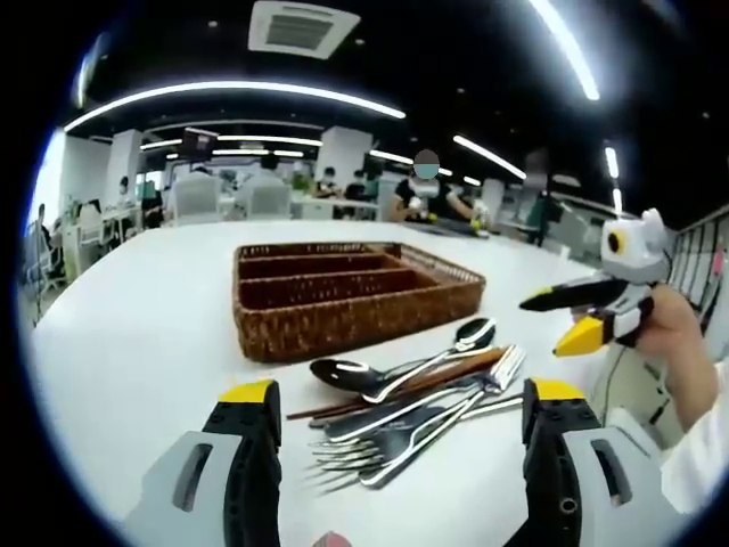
[request] Camera-to-spot at (449, 286) range (centimeters)? Return JSON.
[reply] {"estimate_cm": 31}
[request] Out of the spot at (542, 398) and the spot at (342, 147), which one is the farther away? Return JSON.
[reply] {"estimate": "spot at (342, 147)"}
[request] Compare the spot at (355, 123) with the spot at (580, 378): which one is closer to the camera? Return JSON.
[reply] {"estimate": "spot at (580, 378)"}
[request] Okay, the spot at (303, 202) versus the spot at (289, 284): which one's closer to the camera? Return JSON.
[reply] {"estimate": "spot at (289, 284)"}
